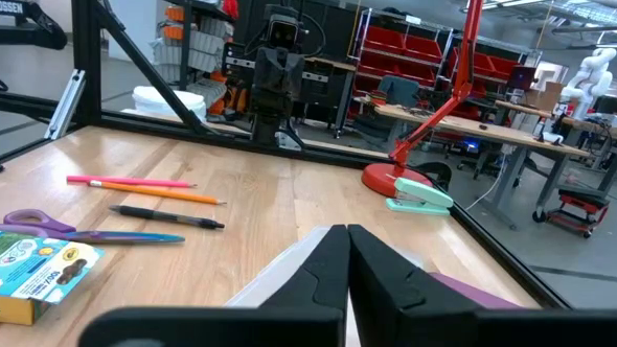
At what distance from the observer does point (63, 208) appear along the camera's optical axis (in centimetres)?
40.3

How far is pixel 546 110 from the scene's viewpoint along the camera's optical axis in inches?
130.44

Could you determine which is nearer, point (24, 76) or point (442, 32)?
point (24, 76)

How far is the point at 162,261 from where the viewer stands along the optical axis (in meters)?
0.351

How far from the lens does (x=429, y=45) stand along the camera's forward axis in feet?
14.751

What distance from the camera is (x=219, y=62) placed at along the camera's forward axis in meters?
2.704

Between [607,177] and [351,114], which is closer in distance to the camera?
[607,177]

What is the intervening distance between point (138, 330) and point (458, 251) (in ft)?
1.755

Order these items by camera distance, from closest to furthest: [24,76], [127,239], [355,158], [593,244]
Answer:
1. [127,239]
2. [355,158]
3. [593,244]
4. [24,76]

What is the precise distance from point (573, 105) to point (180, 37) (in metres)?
3.304

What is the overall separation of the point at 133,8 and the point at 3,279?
456.5 centimetres

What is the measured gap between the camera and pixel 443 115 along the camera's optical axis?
2.413ft

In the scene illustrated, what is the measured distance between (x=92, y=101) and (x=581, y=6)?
613.0cm

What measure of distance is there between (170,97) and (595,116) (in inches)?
148.15

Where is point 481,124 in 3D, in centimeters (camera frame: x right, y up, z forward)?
(147.6, 41.4, 287.0)

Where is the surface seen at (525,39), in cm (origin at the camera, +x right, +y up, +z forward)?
(317.2, 196.4, 491.1)

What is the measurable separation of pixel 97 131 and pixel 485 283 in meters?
0.730

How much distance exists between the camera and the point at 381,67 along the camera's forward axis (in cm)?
451.2

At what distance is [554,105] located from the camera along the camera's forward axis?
321.6 cm

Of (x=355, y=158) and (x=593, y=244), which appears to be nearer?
(x=355, y=158)

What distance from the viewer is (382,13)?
4.361 m

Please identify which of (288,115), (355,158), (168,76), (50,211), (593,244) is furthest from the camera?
(593,244)

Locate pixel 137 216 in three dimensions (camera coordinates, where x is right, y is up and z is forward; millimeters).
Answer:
(-211, -54, 418)
